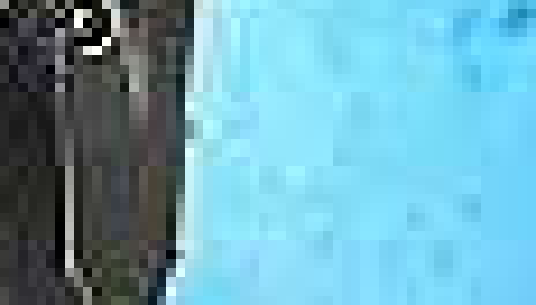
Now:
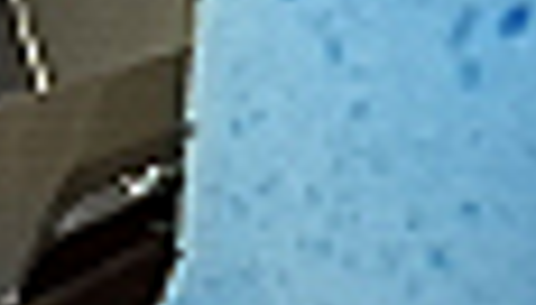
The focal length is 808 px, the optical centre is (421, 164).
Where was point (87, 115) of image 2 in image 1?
out of view
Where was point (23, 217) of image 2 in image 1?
out of view
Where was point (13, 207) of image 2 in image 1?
out of view
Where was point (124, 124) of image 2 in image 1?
out of view
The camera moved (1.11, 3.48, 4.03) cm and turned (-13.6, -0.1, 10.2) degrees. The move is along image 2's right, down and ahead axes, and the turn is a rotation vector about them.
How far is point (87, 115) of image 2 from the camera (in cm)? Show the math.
In image 1: out of view, so can't triangulate
Depth by eye ~ 21.2 cm
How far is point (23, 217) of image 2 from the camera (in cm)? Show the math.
In image 1: out of view, so can't triangulate
Depth by eye ~ 18.7 cm
